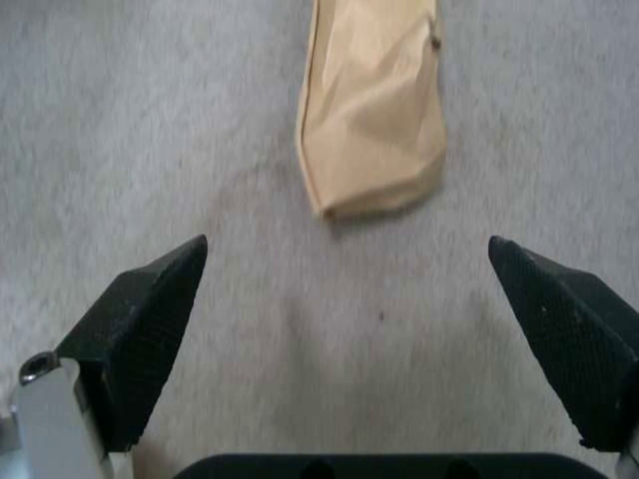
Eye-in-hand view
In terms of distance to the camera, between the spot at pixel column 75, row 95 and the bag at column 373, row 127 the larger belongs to the spot at pixel column 75, row 95.
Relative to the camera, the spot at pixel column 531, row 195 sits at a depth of 188 millimeters.
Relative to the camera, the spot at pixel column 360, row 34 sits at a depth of 167 millimeters.
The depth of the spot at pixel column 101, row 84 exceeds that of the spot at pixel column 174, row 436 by 49 millimeters.
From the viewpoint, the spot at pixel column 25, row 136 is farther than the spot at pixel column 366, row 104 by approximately 35 millimeters.
